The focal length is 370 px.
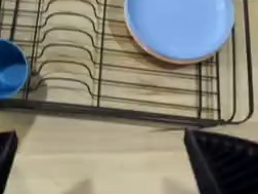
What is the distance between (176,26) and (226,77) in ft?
0.40

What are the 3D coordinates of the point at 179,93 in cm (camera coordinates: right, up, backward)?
(8.1, 0.7, -61.8)

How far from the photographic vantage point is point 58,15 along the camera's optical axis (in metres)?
0.62

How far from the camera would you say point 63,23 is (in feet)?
2.04

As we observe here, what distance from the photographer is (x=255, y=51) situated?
2.193 feet

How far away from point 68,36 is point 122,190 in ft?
0.86

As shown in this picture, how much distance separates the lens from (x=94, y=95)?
1.934 ft

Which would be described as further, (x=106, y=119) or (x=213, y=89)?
(x=213, y=89)

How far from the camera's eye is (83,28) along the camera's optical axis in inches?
24.58

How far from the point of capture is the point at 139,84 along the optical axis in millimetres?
610

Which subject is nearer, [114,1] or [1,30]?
[1,30]

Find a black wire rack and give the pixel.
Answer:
[112,98]

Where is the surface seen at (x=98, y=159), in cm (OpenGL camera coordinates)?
(-4.6, -9.4, -56.1)

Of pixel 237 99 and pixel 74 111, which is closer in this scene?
pixel 74 111

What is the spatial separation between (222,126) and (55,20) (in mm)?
323

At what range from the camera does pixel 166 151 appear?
58.4cm

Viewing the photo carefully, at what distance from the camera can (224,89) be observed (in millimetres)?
631

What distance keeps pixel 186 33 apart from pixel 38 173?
31.8cm
